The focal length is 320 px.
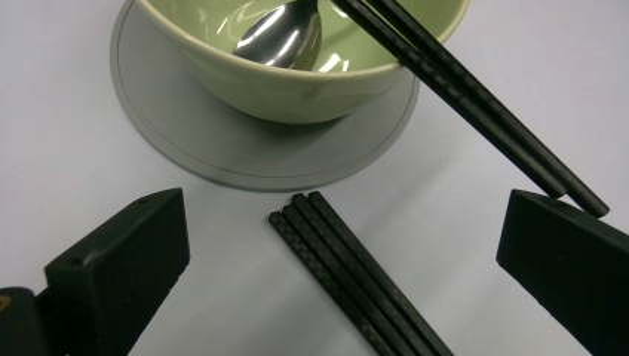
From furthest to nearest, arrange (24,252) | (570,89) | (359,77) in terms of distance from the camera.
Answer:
(570,89), (24,252), (359,77)

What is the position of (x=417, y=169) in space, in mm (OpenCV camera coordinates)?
(51, -4, 161)

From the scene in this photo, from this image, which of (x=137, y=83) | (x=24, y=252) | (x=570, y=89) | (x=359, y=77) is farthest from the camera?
(x=570, y=89)

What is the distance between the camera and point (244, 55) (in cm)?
13.3

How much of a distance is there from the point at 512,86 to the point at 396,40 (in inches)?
5.74

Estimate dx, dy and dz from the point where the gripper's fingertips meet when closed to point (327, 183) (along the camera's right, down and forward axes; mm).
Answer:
(-4, -5, 36)

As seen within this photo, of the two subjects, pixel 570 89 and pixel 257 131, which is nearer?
pixel 257 131

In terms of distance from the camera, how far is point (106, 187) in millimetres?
138

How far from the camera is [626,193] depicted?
17.5cm

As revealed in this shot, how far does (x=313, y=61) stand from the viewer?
0.471ft

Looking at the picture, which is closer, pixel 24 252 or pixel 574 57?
pixel 24 252

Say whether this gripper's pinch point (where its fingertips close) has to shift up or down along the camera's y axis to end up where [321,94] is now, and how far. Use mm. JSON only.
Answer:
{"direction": "up", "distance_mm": 34}

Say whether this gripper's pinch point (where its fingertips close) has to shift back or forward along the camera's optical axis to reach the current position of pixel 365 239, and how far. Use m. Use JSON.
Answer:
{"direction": "forward", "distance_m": 0.032}

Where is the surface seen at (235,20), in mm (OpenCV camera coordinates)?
(-40, -80, 161)

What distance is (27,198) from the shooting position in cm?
13.3

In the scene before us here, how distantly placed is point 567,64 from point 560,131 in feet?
0.176

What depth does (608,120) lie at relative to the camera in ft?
0.628

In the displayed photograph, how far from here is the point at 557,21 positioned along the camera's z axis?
0.710ft

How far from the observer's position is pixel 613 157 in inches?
7.16

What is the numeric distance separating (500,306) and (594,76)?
0.165m

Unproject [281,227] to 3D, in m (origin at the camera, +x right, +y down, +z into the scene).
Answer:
(-0.014, 0.021, 0.137)

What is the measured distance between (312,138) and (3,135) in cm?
13.6

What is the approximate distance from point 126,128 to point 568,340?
223 mm

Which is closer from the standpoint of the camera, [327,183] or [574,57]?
[327,183]

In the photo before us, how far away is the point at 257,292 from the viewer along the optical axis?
132 mm

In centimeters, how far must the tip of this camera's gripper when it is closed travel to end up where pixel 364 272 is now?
4.2

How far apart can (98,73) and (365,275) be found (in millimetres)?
159
